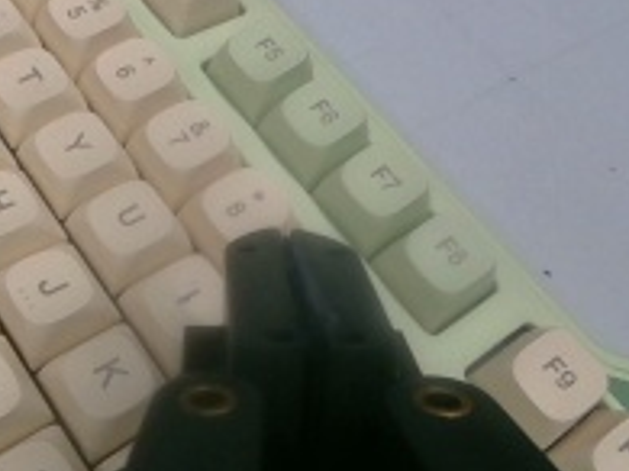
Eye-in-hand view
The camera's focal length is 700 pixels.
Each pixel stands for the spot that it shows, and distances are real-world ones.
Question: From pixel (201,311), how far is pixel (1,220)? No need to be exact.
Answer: 39 millimetres

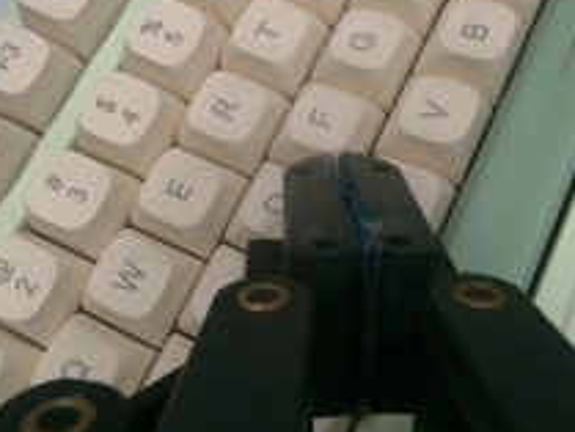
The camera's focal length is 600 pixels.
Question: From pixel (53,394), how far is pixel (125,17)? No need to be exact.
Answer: 94 millimetres

